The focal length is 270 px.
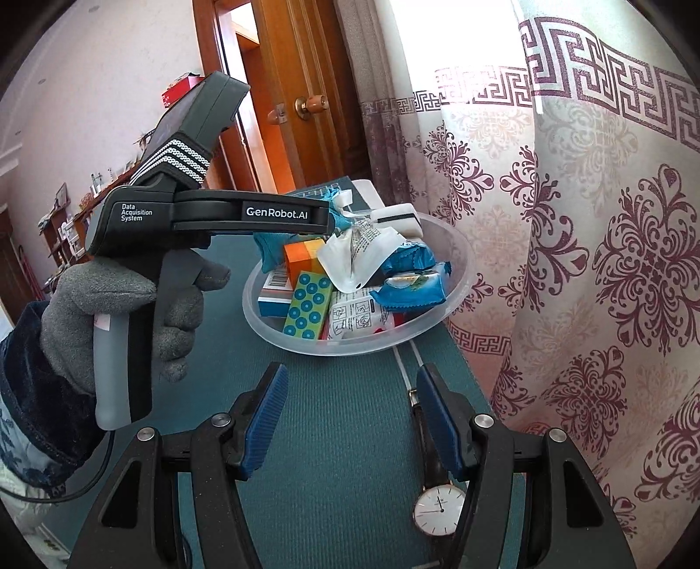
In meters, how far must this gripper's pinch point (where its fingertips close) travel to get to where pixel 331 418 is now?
0.06

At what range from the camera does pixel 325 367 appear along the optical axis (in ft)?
0.67

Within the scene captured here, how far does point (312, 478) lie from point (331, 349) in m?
0.09

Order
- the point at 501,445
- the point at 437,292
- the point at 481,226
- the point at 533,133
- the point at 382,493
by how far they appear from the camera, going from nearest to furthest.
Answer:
the point at 501,445
the point at 382,493
the point at 437,292
the point at 533,133
the point at 481,226

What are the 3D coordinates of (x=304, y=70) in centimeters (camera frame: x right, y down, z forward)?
(-13.5, -65.6, 56.9)

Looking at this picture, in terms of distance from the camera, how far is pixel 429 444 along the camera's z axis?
0.14 metres

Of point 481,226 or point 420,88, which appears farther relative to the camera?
point 420,88

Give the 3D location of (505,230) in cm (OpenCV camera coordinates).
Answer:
(19.5, -8.4, 29.5)

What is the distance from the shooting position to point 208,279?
0.14 m

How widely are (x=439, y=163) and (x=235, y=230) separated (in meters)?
0.55

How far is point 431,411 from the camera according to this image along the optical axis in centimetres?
9.4

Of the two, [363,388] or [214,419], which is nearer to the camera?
[214,419]

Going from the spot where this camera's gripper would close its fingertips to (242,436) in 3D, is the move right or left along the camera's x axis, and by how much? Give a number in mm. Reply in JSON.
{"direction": "left", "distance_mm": 34}

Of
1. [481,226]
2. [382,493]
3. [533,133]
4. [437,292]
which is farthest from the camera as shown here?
[481,226]

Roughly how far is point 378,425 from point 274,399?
8.8cm

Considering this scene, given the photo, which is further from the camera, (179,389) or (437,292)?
(179,389)

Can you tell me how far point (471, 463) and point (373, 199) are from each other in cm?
46.8

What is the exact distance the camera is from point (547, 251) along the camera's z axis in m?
0.13

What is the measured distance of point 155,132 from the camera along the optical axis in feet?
0.40

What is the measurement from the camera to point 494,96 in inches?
7.90

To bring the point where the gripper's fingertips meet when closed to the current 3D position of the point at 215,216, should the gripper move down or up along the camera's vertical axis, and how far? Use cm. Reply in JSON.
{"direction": "up", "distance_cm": 7.2}

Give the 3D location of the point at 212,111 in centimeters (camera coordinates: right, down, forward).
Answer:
(-7.4, -9.9, 10.5)

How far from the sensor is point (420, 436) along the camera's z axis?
0.14 m

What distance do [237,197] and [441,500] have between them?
0.599 ft

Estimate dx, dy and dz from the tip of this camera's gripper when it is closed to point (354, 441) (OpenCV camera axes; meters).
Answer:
(0.001, 0.055, 0.024)

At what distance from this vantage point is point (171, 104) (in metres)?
0.91

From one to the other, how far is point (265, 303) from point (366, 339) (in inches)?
4.22
